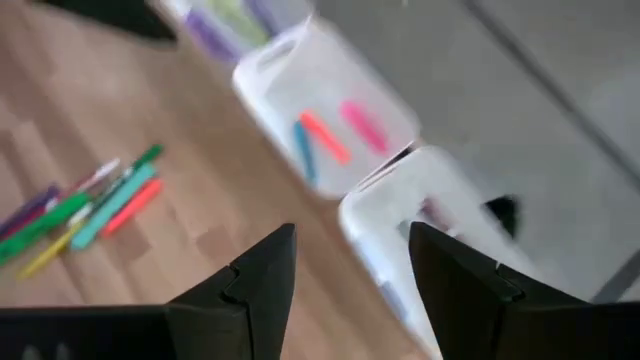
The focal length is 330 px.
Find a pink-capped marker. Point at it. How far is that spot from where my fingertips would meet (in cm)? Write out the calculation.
Where the fingertips would meet: at (356, 236), depth ~ 10.9 cm
Pink-capped marker: at (361, 120), depth ~ 44.4 cm
Forward = object depth - fingertip depth = 44.4 - 10.9 = 33.5 cm
Right of the fingertips ~ 4.0 cm
Down from the fingertips ~ -10.1 cm
Straight-line distance = sqrt(forward**2 + right**2 + down**2) = sqrt(33.5**2 + 4.0**2 + (-10.1)**2) = 35.2 cm
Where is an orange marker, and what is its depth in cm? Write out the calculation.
Position in the image: (312, 123)
Opposite edges: (302, 114), (348, 160)
Size in the image = sqrt((348 - 302)**2 + (160 - 114)**2) = 65 px
Physical size ~ 9.0 cm
Depth = focal length * physical size / size in the image = 330 * 9.0 / 65 = 45.7 cm
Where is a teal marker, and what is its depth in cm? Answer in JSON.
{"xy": [143, 174], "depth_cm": 39.2}
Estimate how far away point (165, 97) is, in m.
0.43
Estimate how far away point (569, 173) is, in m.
1.44
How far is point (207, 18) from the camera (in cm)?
47.0
